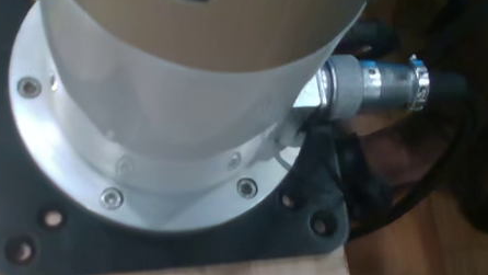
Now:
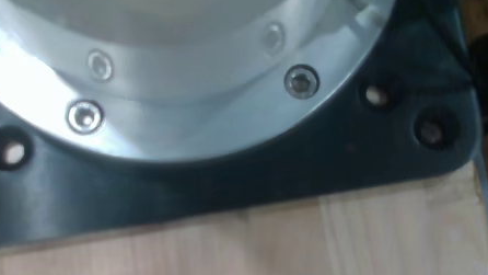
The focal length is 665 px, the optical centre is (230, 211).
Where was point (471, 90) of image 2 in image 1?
[343, 202]
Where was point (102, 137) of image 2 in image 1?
[121, 212]
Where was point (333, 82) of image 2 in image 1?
[265, 190]
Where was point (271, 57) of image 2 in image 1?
[230, 172]
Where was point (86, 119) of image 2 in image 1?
[111, 200]
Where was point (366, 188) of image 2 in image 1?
[279, 258]
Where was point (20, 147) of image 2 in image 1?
[59, 215]
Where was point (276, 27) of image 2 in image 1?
[236, 156]
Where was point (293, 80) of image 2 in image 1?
[242, 186]
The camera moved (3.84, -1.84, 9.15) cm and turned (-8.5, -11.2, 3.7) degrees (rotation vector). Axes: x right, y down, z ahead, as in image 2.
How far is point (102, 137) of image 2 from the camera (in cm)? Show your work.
Match in image 1: (121, 212)
Lens distortion: small
Corrected for the turn = (121, 212) rotated by (8.5, 11.2, -3.7) degrees = (249, 116)
Disparity in x = 249 - 102 = 147 px
Pixels from centre = 249 - 230 = 19 px
Depth = (focal length × move right - pixels from centre × move ahead) / disparity = (665 × 3.84 - 19 × 9.15) / 147 = (2553.6 - 173.85) / 147 = 2379.75 / 147 = 16.2 cm
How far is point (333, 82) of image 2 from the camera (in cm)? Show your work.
Match in image 1: (265, 190)
Lens distortion: small
Corrected for the turn = (265, 190) rotated by (8.5, 11.2, -3.7) degrees = (395, 81)
Disparity in x = 395 - 333 = 62 px
Pixels from centre = 395 - 230 = 165 px
Depth = (focal length × move right - pixels from centre × move ahead) / disparity = (665 × 3.84 - 165 × 9.15) / 62 = (2553.6 - 1509.75) / 62 = 1043.85 / 62 = 16.8 cm
